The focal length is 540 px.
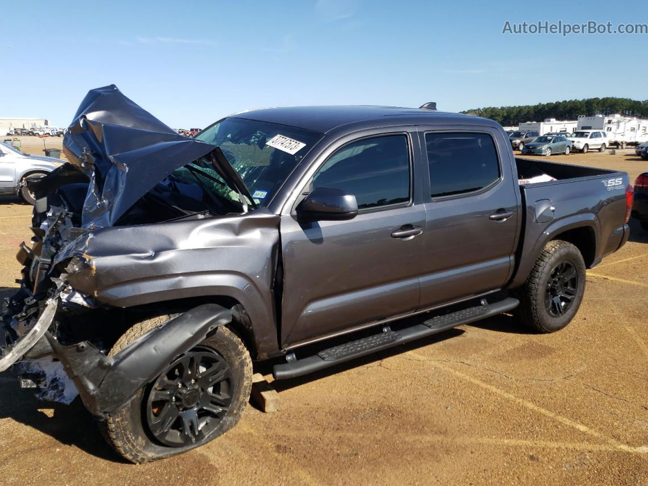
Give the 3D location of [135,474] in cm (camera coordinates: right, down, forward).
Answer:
(-105, 129, 299)

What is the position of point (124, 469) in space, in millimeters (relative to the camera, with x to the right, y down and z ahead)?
(-1123, 1275, 3030)

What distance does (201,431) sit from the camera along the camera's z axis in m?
3.20

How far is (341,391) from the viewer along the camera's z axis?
3.98 metres

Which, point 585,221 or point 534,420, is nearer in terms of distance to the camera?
point 534,420

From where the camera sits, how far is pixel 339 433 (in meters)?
3.46

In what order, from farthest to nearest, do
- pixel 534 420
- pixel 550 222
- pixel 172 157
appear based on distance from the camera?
pixel 550 222 → pixel 534 420 → pixel 172 157

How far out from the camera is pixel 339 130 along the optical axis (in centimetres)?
367

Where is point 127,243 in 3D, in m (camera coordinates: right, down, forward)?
(-1.02, 0.00, 2.82)

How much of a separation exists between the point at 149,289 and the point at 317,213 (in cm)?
106

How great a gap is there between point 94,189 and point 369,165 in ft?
5.84

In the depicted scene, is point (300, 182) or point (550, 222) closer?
point (300, 182)

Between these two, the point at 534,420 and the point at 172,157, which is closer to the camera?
the point at 172,157

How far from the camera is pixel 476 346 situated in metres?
4.87

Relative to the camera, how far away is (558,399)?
3.98 meters

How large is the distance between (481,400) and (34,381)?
2943 millimetres

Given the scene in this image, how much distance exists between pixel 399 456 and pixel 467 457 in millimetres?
418

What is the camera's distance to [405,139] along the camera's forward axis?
3972 millimetres

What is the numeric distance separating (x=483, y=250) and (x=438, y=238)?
0.58 metres

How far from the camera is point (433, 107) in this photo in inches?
215

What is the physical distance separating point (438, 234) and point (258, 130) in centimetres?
157

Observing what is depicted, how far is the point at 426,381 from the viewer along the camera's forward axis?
13.7ft

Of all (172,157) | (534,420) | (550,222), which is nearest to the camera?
(172,157)
